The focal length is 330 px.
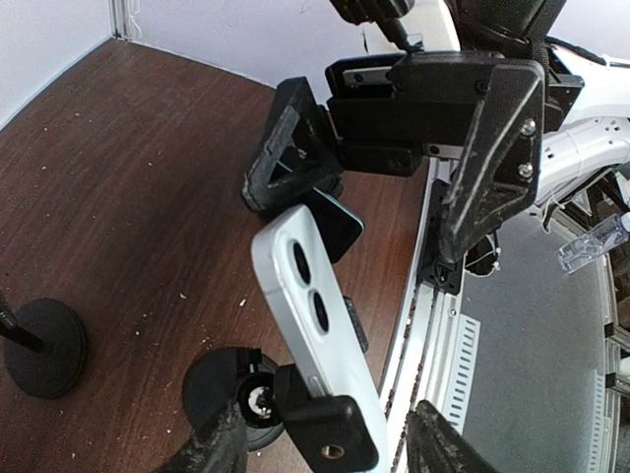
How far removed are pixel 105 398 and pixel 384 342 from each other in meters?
0.33

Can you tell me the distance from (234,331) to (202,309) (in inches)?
1.71

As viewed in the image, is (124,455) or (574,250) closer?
(124,455)

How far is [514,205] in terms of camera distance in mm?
125

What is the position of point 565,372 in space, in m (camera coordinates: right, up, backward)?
(0.418, -0.218, -0.440)

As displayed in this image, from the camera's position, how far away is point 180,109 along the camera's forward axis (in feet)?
1.51

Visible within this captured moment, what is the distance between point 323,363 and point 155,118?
0.49m

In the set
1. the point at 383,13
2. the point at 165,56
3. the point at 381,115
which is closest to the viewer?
the point at 383,13

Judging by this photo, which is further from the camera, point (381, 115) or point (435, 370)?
point (435, 370)

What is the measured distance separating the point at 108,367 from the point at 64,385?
0.06 metres

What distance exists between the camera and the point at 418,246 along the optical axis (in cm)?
46.9

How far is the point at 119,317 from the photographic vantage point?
31.2 centimetres

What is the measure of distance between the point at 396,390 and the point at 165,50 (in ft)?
2.29

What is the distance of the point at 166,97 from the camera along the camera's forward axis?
0.47 meters

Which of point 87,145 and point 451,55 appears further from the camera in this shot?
point 87,145

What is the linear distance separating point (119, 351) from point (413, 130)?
34.4cm

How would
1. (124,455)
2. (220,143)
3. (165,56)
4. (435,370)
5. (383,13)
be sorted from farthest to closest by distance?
(165,56) → (220,143) → (435,370) → (124,455) → (383,13)

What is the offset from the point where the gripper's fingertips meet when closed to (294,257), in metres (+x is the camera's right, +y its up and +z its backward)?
(-0.010, 0.050, -0.007)

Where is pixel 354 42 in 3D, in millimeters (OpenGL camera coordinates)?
(52, 343, -485)

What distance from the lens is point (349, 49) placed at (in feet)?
1.64

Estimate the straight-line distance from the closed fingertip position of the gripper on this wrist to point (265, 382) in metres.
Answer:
0.03

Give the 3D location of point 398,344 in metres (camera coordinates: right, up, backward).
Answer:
(0.092, -0.121, -0.392)

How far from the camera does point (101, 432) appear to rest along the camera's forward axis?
25.3 cm

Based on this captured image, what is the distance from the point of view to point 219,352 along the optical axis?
31.9 cm

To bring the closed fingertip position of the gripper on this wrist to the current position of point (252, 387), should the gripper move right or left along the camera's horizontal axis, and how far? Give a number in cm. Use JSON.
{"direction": "left", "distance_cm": 2.7}

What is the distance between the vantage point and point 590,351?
0.48 meters

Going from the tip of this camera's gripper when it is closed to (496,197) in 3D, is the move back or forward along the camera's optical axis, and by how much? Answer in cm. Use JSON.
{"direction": "forward", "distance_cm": 3.2}
